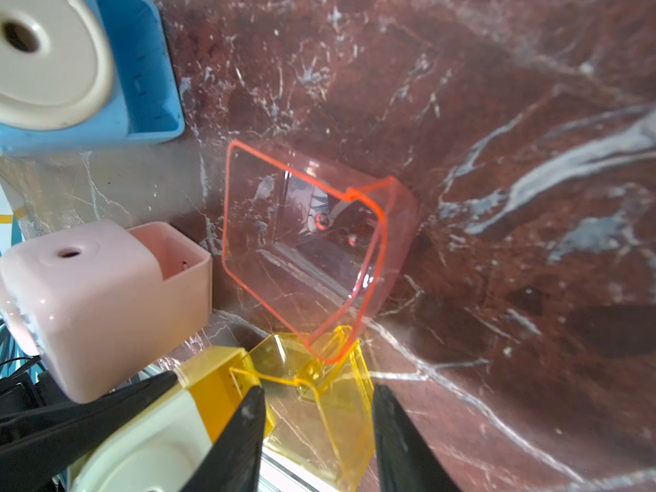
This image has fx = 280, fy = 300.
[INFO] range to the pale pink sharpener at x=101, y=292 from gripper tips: 0.100 m
